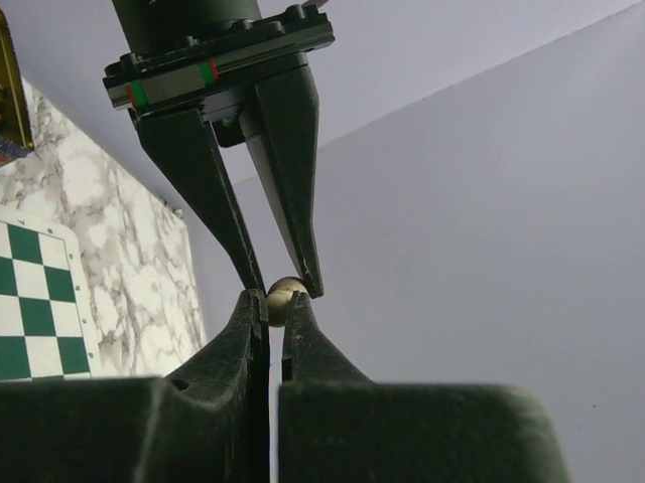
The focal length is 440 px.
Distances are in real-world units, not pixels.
**Estimate the distance that separates pixel (414, 171) and pixel (581, 408). Say it as you would aloud.**
forty-three centimetres

**Estimate depth: pixel (356, 145). Say it as you would aloud.**
eighty-four centimetres

**does the camera sit more than 40 centimetres from pixel (414, 171)**
yes

**Depth-wise, how much farther is pixel (313, 97) than pixel (541, 435)? Say it as you would aloud.**
twelve centimetres

**how far away is pixel (262, 171) from the camera in this shot
Say it as you would aloud.**
eighteen centimetres

**Find the depth of pixel (581, 408). Say it as you would aloud.**
fifty-nine centimetres

**Depth to pixel (93, 229), please. Say it as you would aloud.**
fifty-three centimetres

**What is the Euclidean distance between pixel (313, 97) and pixel (541, 435)? Say it as you would aloud.**
fourteen centimetres

